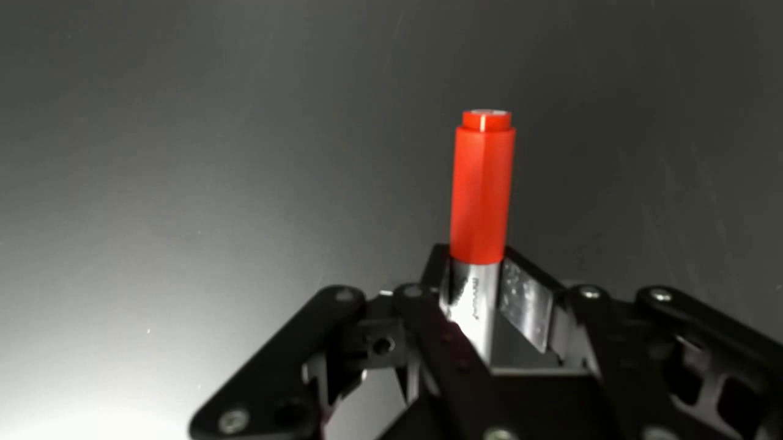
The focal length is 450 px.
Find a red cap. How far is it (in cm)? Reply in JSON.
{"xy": [485, 133], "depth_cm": 13.7}
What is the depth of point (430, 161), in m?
0.199
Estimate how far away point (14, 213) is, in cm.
20.2
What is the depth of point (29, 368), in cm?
20.9
